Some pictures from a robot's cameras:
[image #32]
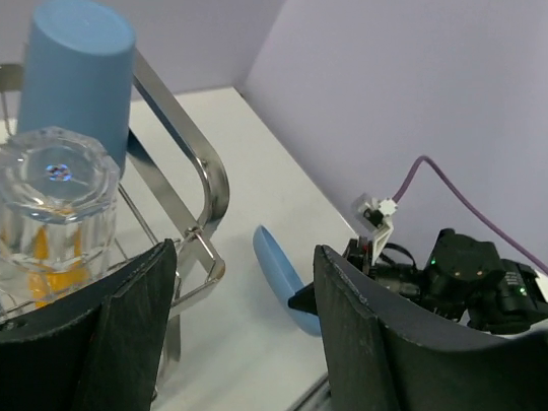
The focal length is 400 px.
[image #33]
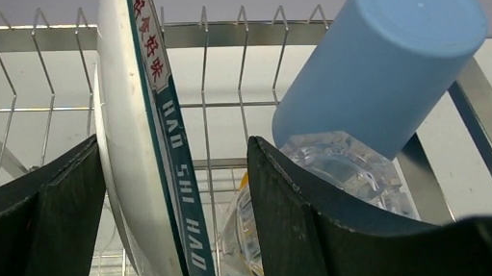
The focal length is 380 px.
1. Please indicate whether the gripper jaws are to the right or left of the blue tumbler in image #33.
Left.
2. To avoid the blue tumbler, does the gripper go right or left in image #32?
Right.
